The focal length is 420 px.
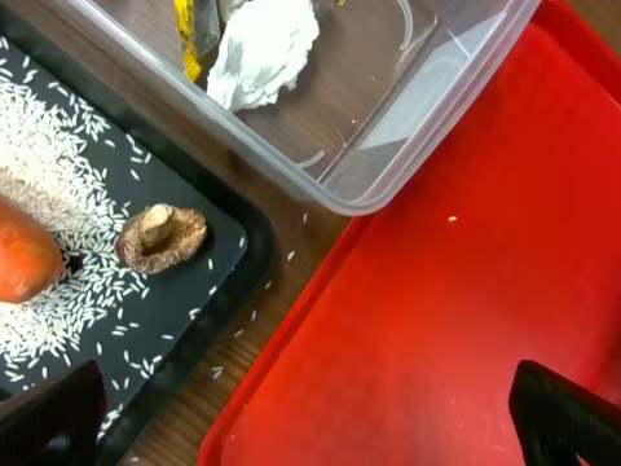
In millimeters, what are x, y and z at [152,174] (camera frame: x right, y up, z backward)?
(-90, 33, -238)

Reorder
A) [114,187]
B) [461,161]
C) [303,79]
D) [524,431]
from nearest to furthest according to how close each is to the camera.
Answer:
[524,431] → [114,187] → [303,79] → [461,161]

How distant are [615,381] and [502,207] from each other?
0.564 ft

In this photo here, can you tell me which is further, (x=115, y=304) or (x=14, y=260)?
(x=115, y=304)

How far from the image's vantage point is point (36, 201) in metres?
0.224

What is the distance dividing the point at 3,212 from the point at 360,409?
229mm

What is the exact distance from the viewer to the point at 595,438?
0.223 feet

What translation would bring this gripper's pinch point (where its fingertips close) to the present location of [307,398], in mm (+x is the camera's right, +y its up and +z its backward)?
(-1, -70, -168)

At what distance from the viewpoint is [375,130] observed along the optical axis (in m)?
0.246

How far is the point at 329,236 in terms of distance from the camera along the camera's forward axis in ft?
0.878

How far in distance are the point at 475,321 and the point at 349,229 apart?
0.116 m

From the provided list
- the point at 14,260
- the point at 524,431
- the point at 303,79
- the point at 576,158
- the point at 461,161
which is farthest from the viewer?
the point at 576,158

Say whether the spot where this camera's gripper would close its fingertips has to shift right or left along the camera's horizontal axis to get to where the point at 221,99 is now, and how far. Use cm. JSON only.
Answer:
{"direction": "left", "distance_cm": 4.2}

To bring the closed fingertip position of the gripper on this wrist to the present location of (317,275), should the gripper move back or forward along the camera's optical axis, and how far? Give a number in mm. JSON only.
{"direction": "forward", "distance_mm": 159}

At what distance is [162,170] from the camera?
0.786 feet

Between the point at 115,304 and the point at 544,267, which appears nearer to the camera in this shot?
the point at 115,304

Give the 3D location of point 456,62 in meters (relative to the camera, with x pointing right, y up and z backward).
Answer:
(0.070, 0.082, -0.200)

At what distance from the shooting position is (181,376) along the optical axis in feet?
0.782

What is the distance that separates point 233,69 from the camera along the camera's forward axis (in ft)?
0.713

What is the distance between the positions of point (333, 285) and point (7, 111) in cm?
20.5

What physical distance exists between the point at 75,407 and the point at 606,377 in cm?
37.5

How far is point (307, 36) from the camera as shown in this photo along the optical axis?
232 millimetres

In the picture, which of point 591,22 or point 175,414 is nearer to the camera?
point 175,414

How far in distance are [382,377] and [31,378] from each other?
205mm

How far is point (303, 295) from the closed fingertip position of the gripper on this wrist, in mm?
157

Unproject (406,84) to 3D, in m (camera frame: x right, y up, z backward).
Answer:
(0.060, 0.092, -0.260)

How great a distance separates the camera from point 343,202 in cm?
16.7
